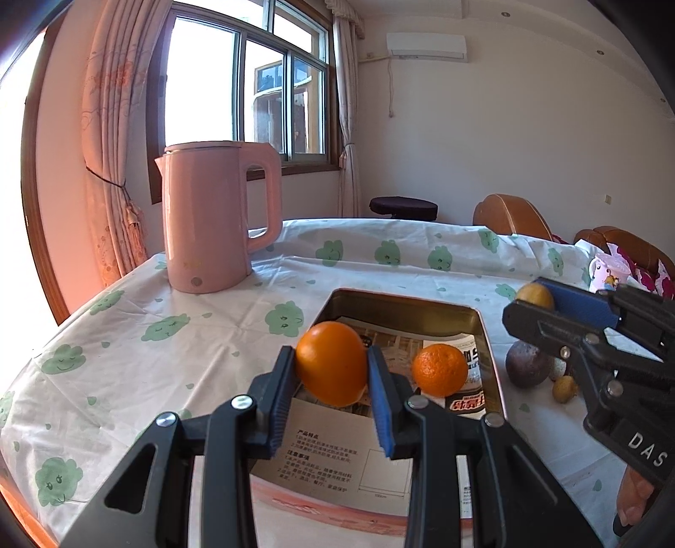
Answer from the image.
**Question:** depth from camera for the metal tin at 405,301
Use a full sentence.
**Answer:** The camera's distance to the metal tin at 405,301 comes out to 24.5 centimeters.

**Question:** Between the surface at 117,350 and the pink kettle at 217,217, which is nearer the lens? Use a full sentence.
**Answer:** In the depth comparison of the pink kettle at 217,217 and the surface at 117,350, the closer one is the surface at 117,350.

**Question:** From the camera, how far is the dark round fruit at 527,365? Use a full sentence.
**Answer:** Relative to the camera, the dark round fruit at 527,365 sits at a depth of 16.8 centimeters.

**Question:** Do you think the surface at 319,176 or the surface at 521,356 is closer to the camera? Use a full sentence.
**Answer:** Depth-wise, of the surface at 319,176 and the surface at 521,356, the nearer is the surface at 521,356.

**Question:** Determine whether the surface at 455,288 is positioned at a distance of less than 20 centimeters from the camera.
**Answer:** No.

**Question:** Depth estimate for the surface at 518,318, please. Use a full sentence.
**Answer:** The distance between the lens and the surface at 518,318 is 9.4 centimeters.

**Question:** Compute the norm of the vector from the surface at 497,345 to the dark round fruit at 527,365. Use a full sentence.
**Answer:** The surface at 497,345 and the dark round fruit at 527,365 are 7.0 centimeters apart.

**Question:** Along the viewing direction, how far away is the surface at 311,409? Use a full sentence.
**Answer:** As far as I can tell, the surface at 311,409 is 18.1 centimeters from the camera.

